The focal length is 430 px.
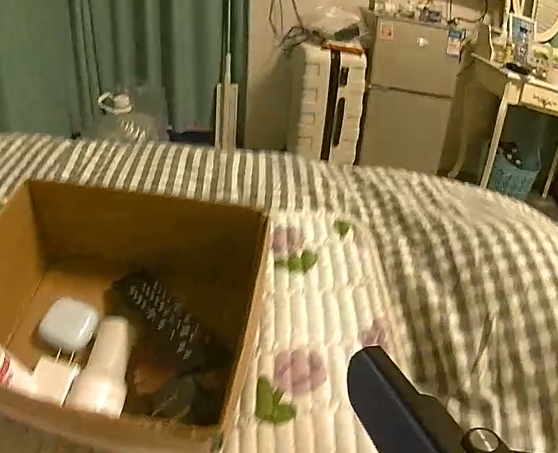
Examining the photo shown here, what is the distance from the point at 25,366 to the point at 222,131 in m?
2.035

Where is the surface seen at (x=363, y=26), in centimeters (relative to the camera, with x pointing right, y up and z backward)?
(38.9, 81.6, -164.9)

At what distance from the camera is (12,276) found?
0.330 metres

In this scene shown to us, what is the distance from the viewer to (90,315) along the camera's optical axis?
1.142 ft

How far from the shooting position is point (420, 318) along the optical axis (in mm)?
364

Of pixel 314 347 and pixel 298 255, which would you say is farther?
pixel 298 255

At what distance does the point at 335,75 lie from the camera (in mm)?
1667

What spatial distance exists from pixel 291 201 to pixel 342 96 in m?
1.318

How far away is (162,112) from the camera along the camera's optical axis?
195.3cm

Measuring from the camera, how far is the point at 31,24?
59.03 inches

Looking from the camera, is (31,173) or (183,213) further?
(31,173)

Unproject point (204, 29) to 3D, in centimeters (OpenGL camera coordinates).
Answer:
(-33.7, 100.2, -200.8)

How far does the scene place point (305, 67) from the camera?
165.8cm

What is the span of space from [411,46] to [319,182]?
137.6cm

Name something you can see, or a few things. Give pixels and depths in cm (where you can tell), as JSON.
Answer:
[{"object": "white bottle", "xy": [106, 366], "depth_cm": 30.6}, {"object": "cardboard box", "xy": [245, 283]}, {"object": "dressing table", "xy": [535, 95]}, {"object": "pale blue case", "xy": [69, 325], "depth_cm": 33.6}, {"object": "white charger", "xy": [50, 373], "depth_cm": 30.0}, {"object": "checked blanket", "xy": [486, 241], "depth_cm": 38.5}]

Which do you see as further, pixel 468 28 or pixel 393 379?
pixel 468 28

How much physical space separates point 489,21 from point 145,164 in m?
2.072

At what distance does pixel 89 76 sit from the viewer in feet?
6.690
